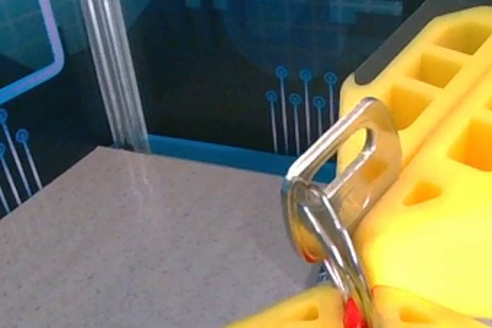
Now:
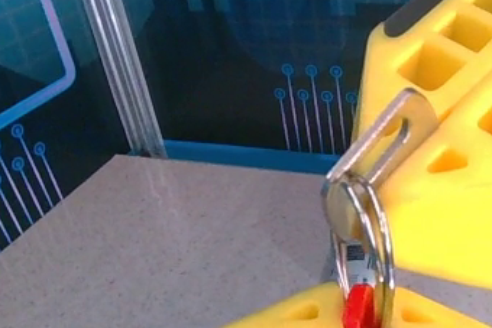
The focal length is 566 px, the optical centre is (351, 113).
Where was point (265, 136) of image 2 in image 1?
[253, 138]
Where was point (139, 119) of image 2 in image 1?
[125, 111]
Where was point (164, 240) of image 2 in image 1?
[146, 237]
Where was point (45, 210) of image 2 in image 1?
[23, 199]
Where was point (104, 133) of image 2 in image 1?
[88, 124]
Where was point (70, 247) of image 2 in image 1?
[47, 239]
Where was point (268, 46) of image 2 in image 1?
[263, 48]
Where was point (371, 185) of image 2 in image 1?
moved
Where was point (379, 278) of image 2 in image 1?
moved
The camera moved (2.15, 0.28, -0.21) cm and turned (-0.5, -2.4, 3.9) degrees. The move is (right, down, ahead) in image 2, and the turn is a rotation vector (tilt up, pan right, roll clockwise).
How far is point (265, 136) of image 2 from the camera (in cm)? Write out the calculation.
Match in image 1: (253, 138)
Lens distortion: small
Corrected for the turn = (253, 138) rotated by (0.5, 2.4, -3.9) degrees = (279, 139)
Parallax in x = 279 - 265 = 14 px
Pixels from centre = 279 - 351 = -72 px
Depth = (focal length × move right - pixels from centre × move ahead) / parallax = (566 × 2.15 - (-72) × (-0.21)) / 14 = (1216.9 - 15.12) / 14 = 1201.78 / 14 = 85.8 cm
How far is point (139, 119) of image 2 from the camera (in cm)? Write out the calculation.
Match in image 1: (125, 111)
Lens distortion: small
Corrected for the turn = (125, 111) rotated by (0.5, 2.4, -3.9) degrees = (152, 120)
Parallax in x = 152 - 139 = 13 px
Pixels from centre = 152 - 351 = -199 px
Depth = (focal length × move right - pixels from centre × move ahead) / parallax = (566 × 2.15 - (-199) × (-0.21)) / 13 = (1216.9 - 41.79) / 13 = 1175.11 / 13 = 90.4 cm
